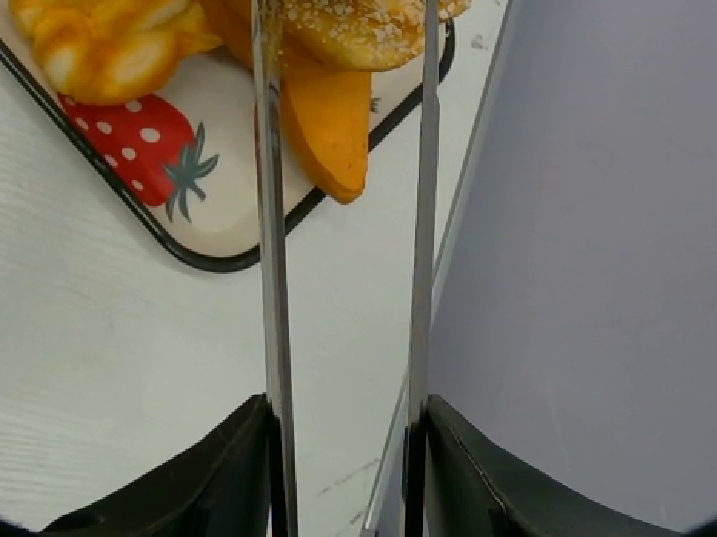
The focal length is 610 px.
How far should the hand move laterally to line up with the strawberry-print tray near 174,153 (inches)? My estimate is 3.7 in left.
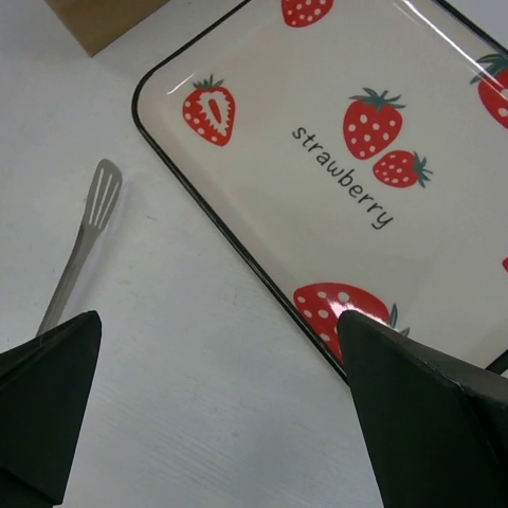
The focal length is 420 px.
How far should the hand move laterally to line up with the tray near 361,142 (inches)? My estimate is 4.4 in right.
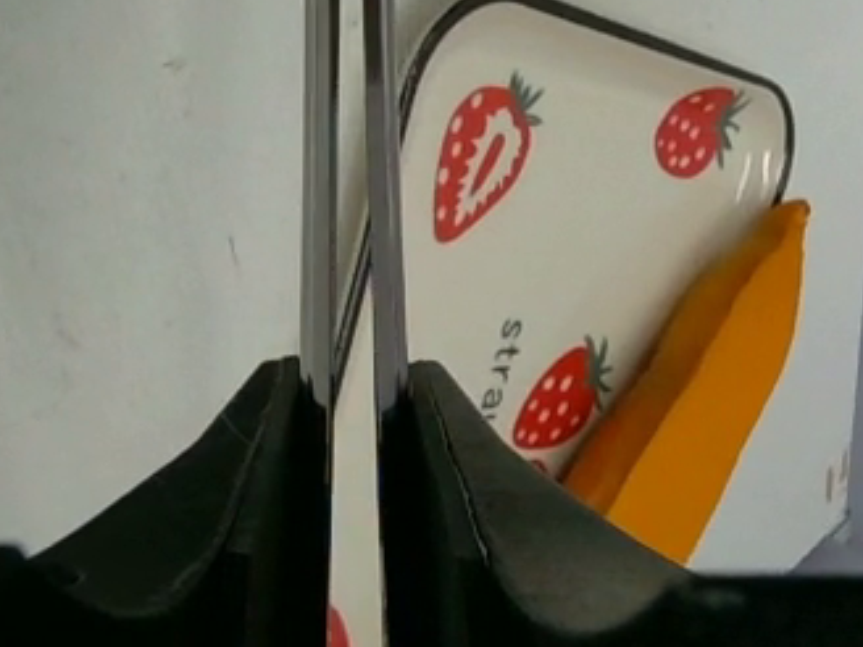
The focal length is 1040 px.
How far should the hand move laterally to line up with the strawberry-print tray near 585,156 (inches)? My estimate is 3.6 in right.
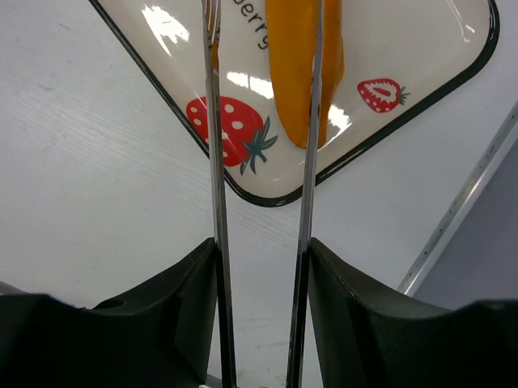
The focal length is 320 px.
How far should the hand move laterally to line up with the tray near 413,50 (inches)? My estimate is 5.1 in right.
